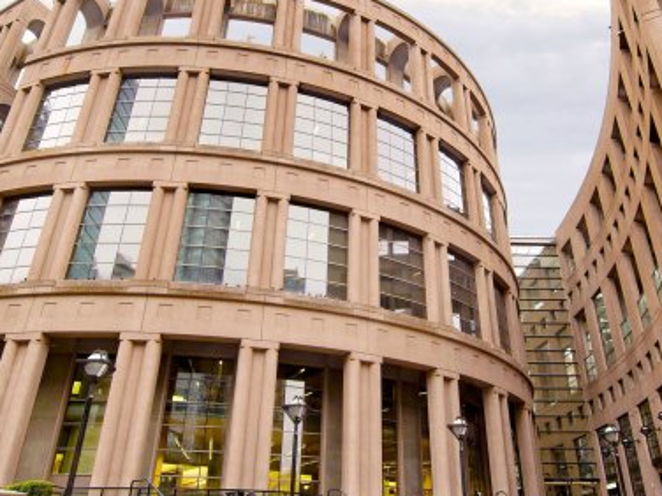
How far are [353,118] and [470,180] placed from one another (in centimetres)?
821

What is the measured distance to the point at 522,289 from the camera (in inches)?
2491

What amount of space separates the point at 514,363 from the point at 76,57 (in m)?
25.6

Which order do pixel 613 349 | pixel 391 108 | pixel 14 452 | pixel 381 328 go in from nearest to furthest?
pixel 14 452 → pixel 381 328 → pixel 391 108 → pixel 613 349

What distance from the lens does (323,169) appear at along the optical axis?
2671 centimetres

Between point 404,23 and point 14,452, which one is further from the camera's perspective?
point 404,23

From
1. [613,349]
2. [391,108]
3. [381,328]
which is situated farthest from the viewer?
[613,349]

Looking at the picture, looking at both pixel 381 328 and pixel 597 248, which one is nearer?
pixel 381 328

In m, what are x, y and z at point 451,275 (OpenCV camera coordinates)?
(5.77, 1.25, 29.79)

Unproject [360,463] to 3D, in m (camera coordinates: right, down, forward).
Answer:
(1.05, 7.67, 22.99)

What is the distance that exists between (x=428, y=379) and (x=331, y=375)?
3.98 meters

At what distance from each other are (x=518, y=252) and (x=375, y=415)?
45.5 metres

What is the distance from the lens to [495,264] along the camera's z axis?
32757 millimetres

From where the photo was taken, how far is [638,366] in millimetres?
42419

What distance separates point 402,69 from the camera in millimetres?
35666

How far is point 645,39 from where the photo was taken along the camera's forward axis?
22085mm

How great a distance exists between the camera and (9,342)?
22.5 meters

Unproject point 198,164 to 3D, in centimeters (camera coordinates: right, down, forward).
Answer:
(-550, -349, 2546)

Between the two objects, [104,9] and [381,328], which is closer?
[381,328]

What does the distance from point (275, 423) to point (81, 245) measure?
10.2 meters

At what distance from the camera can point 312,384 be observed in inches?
1014

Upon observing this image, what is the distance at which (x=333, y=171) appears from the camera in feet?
88.1

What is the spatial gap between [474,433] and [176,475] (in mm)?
14567
